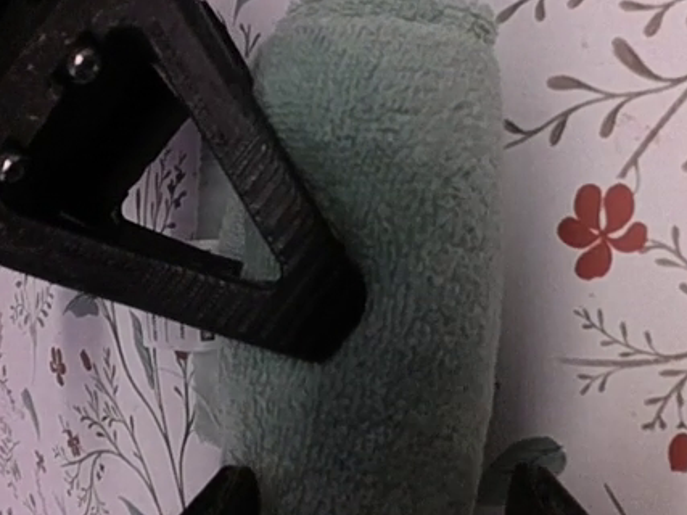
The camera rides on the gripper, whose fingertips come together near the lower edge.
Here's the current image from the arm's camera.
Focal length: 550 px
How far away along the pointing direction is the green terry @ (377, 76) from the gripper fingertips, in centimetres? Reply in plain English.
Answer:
Ignoring sideways offset, the green terry @ (377, 76) is ahead of the fingertips along the approach axis by 2.6 centimetres.
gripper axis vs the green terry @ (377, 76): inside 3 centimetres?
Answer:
no
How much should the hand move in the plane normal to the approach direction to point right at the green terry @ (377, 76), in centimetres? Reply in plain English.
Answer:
The in-plane displacement from the gripper axis to the green terry @ (377, 76) amounts to 0.1 centimetres to the left and 7.0 centimetres up.
